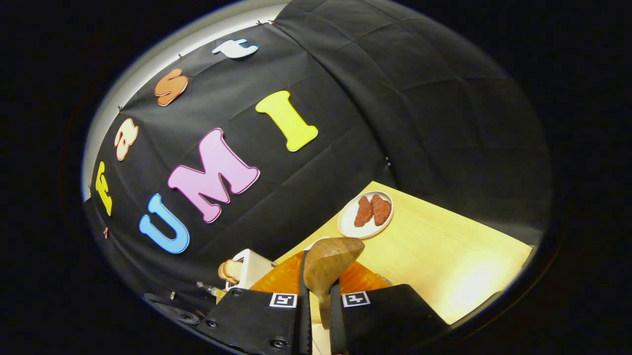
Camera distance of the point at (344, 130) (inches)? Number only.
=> 30
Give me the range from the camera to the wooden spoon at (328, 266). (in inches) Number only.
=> 3
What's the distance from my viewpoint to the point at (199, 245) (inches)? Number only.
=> 21
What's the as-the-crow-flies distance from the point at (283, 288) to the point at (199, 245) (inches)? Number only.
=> 30
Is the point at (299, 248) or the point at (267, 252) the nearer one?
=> point at (299, 248)
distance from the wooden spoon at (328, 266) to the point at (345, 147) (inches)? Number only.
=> 29
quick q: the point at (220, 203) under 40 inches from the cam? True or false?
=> True.
